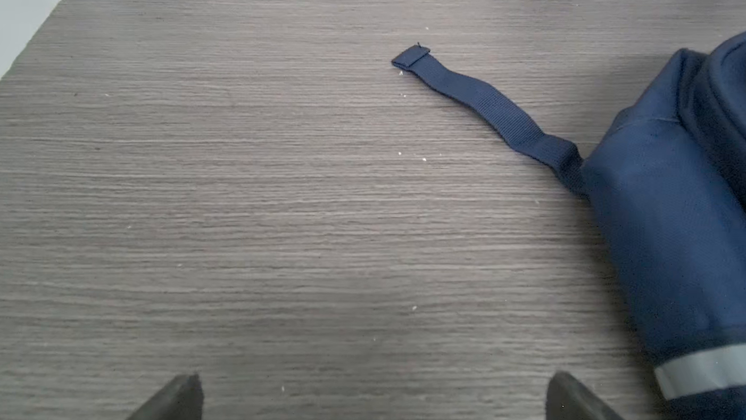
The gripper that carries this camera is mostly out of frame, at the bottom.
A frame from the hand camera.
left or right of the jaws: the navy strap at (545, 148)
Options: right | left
right
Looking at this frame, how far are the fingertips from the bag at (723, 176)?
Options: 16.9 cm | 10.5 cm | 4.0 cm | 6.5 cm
16.9 cm
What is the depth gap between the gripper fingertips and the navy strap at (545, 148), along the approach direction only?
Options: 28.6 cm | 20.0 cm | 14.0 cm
14.0 cm
